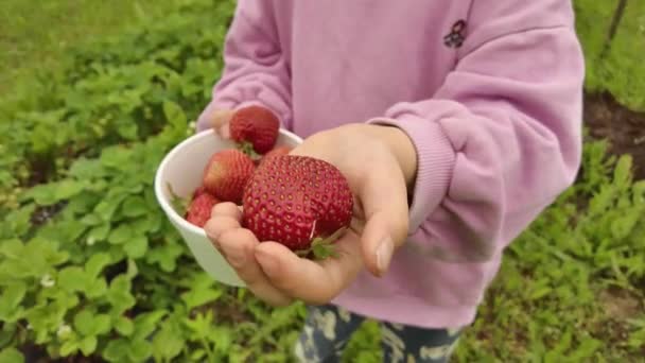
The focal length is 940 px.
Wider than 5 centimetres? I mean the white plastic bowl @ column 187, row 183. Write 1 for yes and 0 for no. 1
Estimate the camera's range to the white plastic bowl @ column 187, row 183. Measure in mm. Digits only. 631
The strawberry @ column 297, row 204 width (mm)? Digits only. 52
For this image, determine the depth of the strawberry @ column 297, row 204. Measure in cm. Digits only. 44.6
